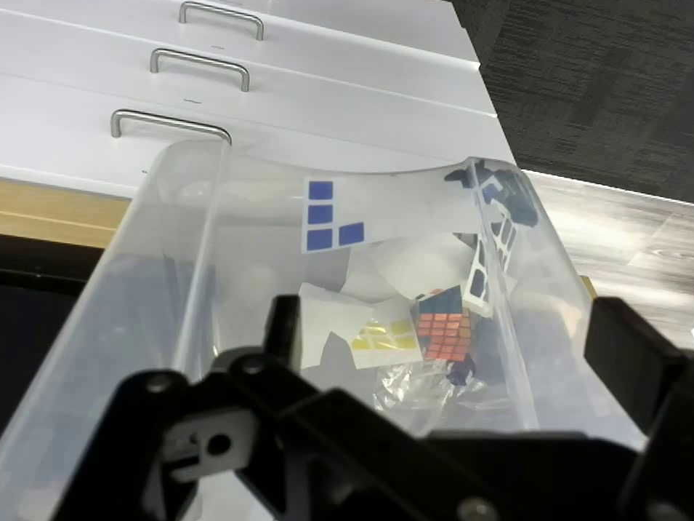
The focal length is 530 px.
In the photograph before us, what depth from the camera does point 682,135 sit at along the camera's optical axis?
1397 millimetres

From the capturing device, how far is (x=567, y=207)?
1555 millimetres

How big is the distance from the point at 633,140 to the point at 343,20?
3.092 ft

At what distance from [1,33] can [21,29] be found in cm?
2.3

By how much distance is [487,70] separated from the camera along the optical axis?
126.0cm

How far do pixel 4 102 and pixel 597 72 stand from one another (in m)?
1.228

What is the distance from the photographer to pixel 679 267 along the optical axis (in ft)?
5.784

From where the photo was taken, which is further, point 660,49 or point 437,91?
point 660,49

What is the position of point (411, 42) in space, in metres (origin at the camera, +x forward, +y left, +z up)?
(0.849, -0.103, 0.346)

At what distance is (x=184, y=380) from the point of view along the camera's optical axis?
0.360 feet

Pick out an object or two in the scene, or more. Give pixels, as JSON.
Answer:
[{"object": "box wall", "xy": [147, 252]}]

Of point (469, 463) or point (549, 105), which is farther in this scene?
point (549, 105)

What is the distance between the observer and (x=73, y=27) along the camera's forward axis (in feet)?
2.094

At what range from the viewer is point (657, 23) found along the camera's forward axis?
1.189 m

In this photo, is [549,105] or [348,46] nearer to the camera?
[348,46]

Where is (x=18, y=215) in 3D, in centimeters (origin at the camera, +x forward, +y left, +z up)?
(42.5, 26.2, 3.6)

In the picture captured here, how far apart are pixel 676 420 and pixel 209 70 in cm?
64.4

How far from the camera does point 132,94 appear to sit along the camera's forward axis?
0.569 meters
